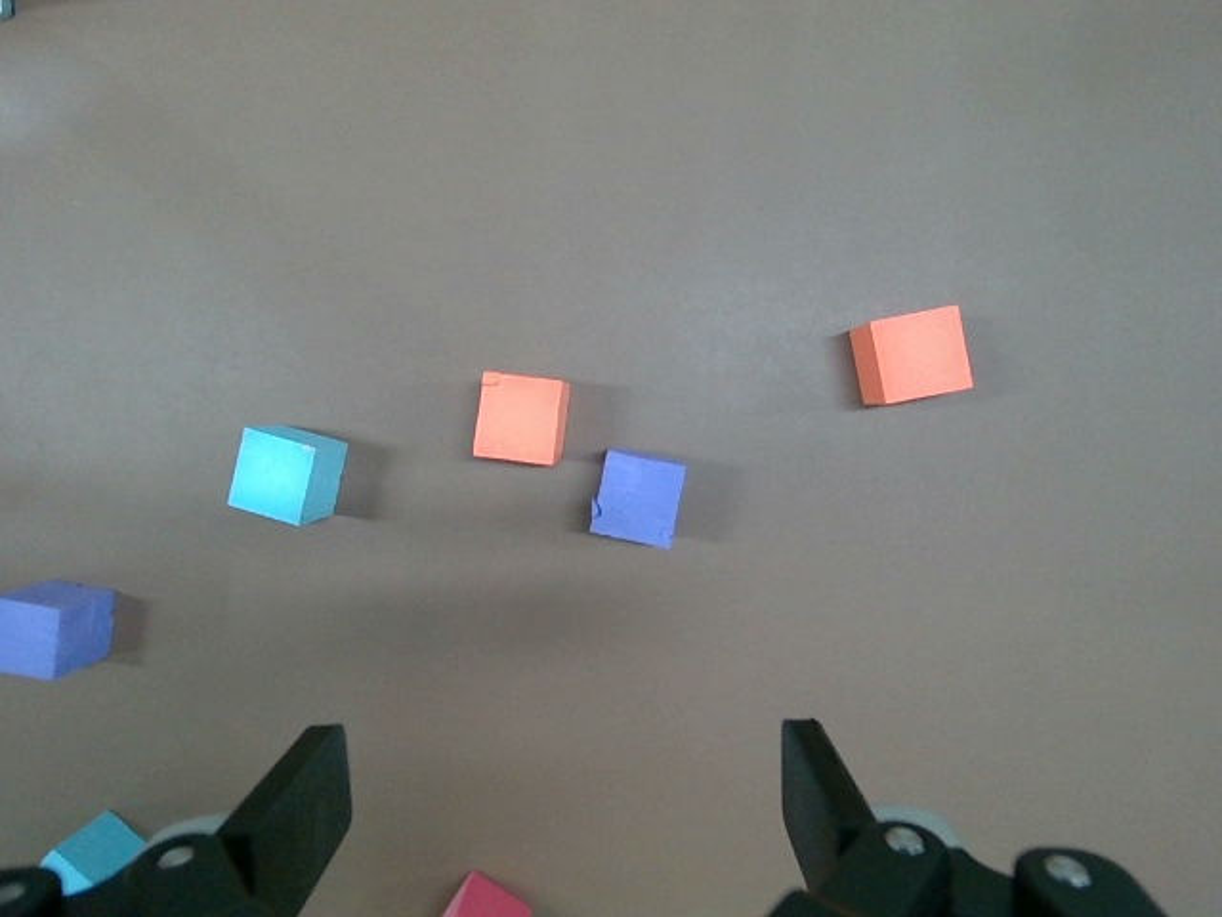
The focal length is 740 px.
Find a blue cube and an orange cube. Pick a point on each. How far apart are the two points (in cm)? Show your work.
Blue cube: at (291, 469), depth ≈ 54.8 cm
Orange cube: at (909, 358), depth ≈ 51.5 cm
Difference in the image plane ≈ 45.4 cm
Depth difference = 54.8 − 51.5 = 3.3 cm
Distance = √(difference in the image plane² + depth difference²) = √(45.4² + 3.3²) = 45.5 cm
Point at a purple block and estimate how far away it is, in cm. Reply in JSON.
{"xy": [58, 625], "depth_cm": 56.9}
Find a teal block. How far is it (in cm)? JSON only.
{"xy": [104, 845], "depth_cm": 62.0}
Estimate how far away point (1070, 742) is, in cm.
58.3
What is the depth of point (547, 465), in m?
0.541
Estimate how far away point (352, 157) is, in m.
0.589
